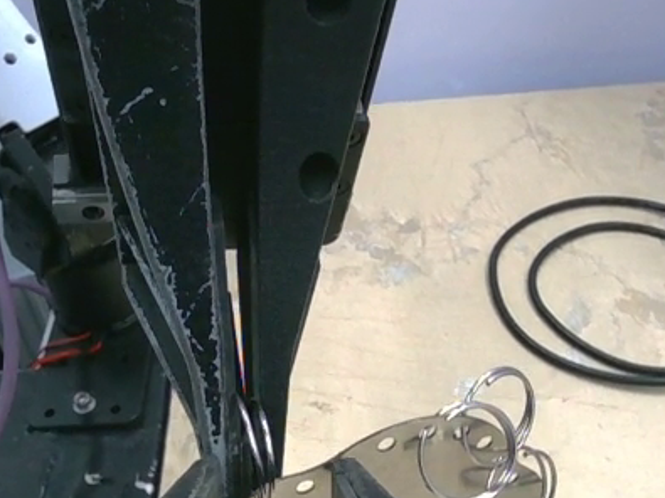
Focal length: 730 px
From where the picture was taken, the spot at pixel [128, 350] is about 45.3 cm away.
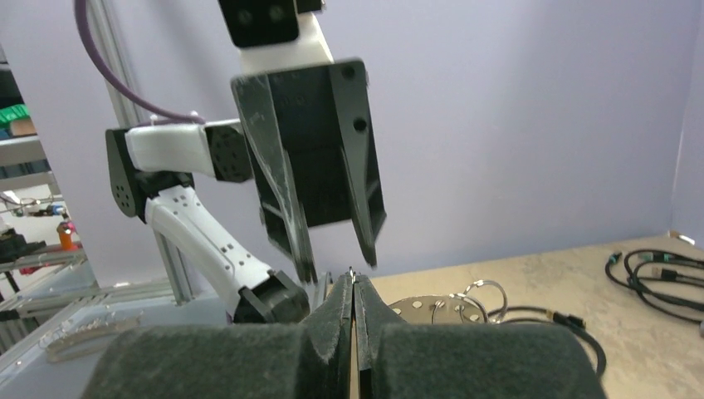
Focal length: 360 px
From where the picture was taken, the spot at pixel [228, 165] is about 34.8 cm away.
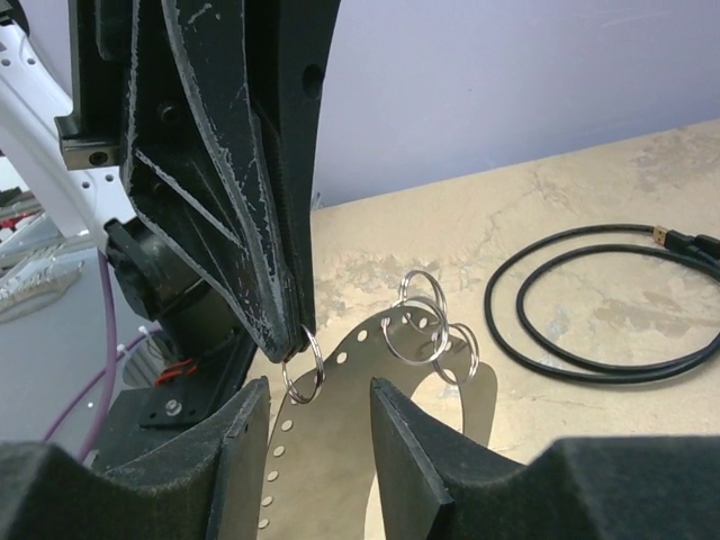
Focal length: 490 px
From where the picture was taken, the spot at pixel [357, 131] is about 61.9 cm away.
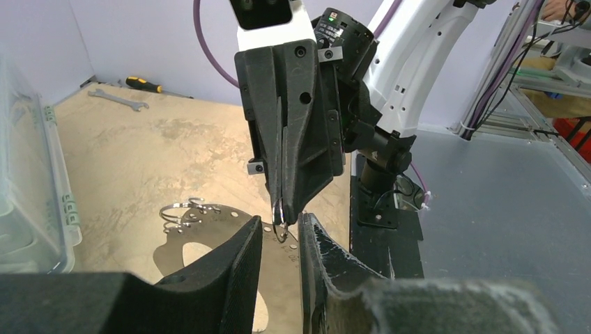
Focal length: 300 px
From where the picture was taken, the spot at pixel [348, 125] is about 32.5 cm away.
